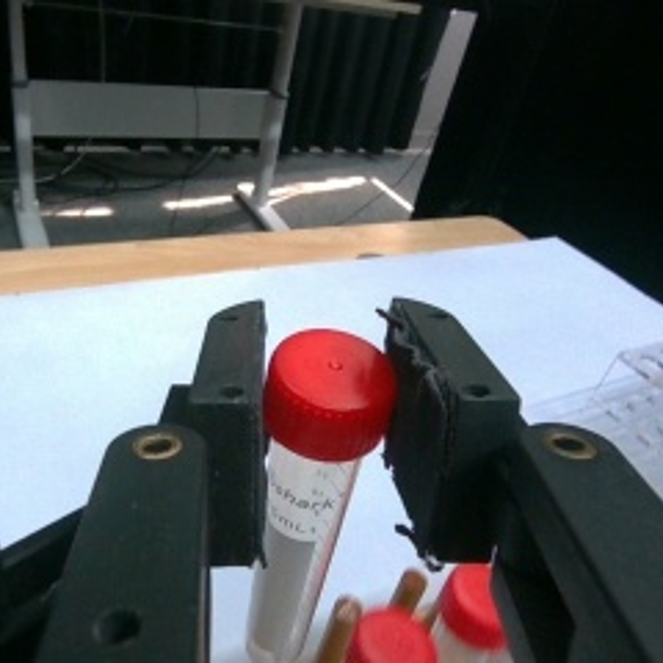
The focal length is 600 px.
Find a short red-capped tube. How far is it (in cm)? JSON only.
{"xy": [390, 636], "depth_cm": 14.3}
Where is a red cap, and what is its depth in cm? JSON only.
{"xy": [330, 393], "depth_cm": 8.8}
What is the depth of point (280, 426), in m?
0.09
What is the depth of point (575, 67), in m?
1.30
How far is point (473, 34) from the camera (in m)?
1.44
